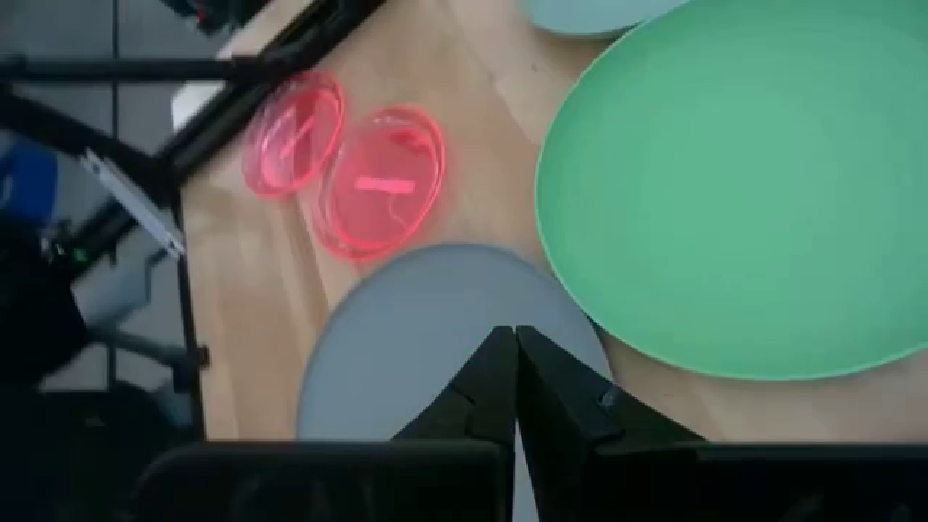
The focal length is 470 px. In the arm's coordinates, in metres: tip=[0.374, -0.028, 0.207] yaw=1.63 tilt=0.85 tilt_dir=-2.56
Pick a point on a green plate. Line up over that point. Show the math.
Green plate: at (732, 180)
Spot straight below the gripper: (655, 399)
Gap right in the image ≈ 0.063 m
Gap up in the image ≈ 0.129 m
Image right, in the arm's axes = (cos(yaw), sin(yaw)) = (cos(1.63), sin(1.63)) = (-0.059, 0.998)
Image up, in the arm's axes = (-sin(yaw), cos(yaw)) = (-0.998, -0.059)
Move = gap right × image right + gap up × image up = 0.063 × (-0.059, 0.998) + 0.129 × (-0.998, -0.059) = (-0.132, 0.055) m
New position = tip + move = (0.374, -0.028) + (-0.132, 0.055) = (0.242, 0.027) m
Distance to move = √((-0.132)² + 0.055²) = 0.143 m
Lined up already (within 0.02 m)? 0.143 ≥ 0.02, so no
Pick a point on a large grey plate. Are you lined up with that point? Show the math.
Large grey plate: at (411, 324)
Spot straight below the gripper: (655, 399)
Gap right in the image ≈ -0.175 m
Gap up in the image ≈ 0.063 m
Image right, in the arm's axes = (cos(yaw), sin(yaw)) = (cos(1.63), sin(1.63)) = (-0.059, 0.998)
Image up, in the arm's axes = (-sin(yaw), cos(yaw)) = (-0.998, -0.059)
Move = gap right × image right + gap up × image up = -0.175 × (-0.059, 0.998) + 0.063 × (-0.998, -0.059) = (-0.053, -0.178) m
New position = tip + move = (0.374, -0.028) + (-0.053, -0.178) = (0.321, -0.206) m
Distance to move = √((-0.053)² + (-0.178)²) = 0.186 m
Lined up (within 0.02 m)? 0.186 ≥ 0.02, so no
